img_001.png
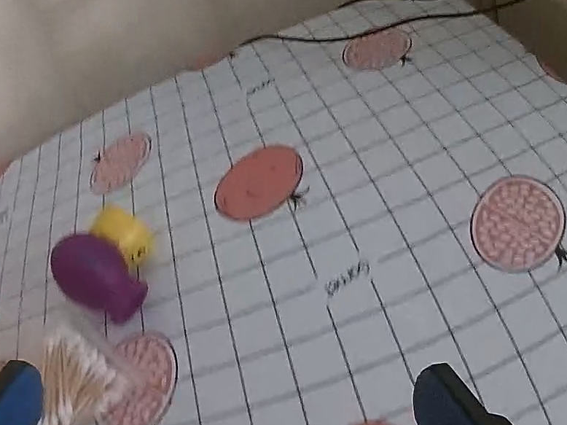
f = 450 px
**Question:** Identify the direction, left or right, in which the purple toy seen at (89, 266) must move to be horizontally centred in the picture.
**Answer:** right

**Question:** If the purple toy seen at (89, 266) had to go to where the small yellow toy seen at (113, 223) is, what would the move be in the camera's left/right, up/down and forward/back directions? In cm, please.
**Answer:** right 1.0cm, up 2.7cm, forward 2.1cm

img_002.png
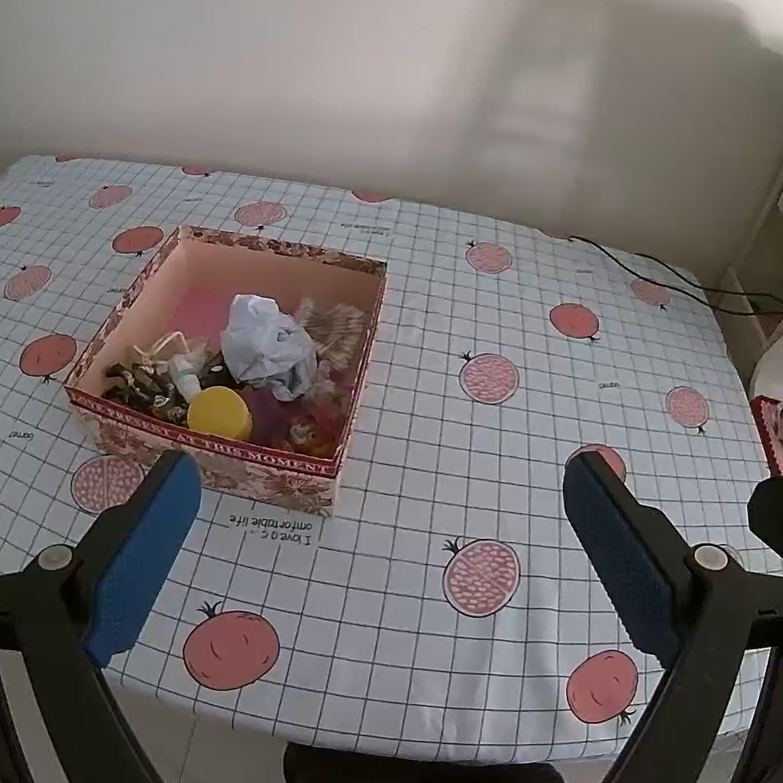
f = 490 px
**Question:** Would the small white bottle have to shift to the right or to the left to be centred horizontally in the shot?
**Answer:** right

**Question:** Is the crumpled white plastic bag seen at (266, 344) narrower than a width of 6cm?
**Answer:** nope

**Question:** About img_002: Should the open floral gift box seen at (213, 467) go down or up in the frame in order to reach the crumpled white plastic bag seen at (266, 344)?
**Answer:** up

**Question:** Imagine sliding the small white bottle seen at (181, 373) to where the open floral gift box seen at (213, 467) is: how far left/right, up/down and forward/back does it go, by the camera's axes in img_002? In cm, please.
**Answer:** right 4.2cm, down 6.7cm, back 4.6cm

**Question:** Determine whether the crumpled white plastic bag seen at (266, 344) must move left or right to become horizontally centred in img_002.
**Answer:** right

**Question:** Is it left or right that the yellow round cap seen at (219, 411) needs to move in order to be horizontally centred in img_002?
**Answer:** right

